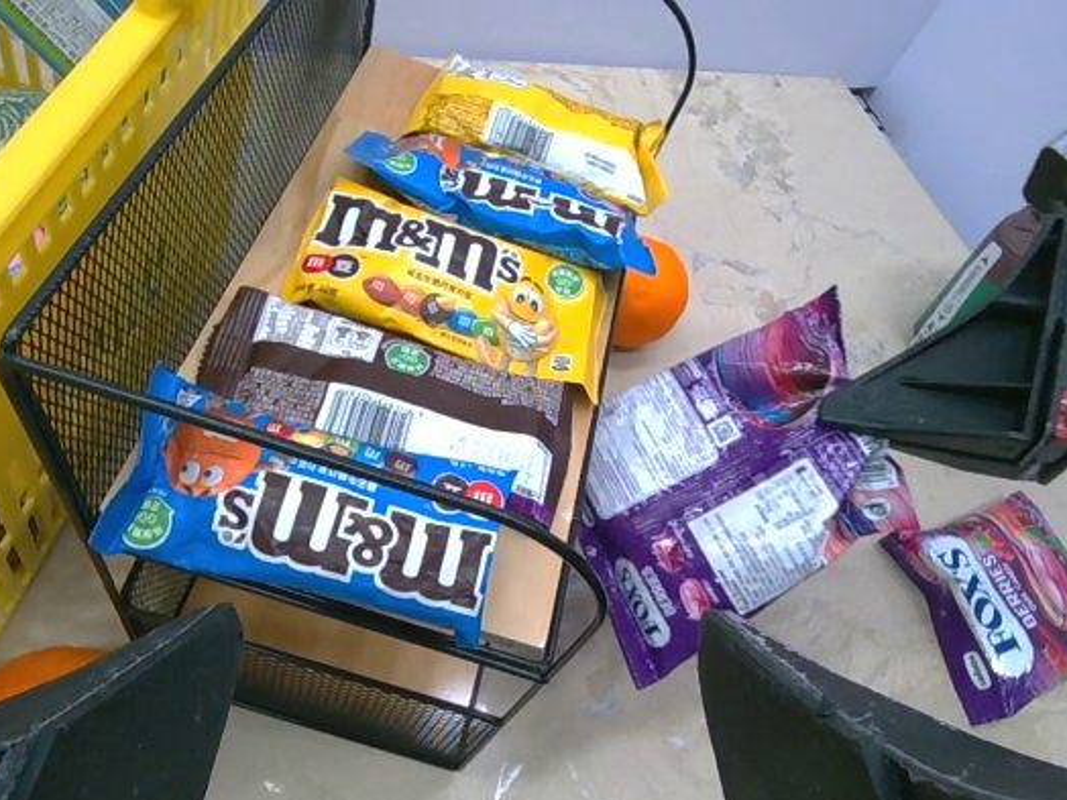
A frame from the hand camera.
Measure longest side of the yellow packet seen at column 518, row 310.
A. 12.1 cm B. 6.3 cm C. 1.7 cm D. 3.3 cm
A.
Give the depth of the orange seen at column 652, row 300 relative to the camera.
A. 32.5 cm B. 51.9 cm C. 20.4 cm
B.
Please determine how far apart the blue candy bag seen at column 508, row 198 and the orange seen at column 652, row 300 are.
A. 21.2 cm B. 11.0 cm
A.
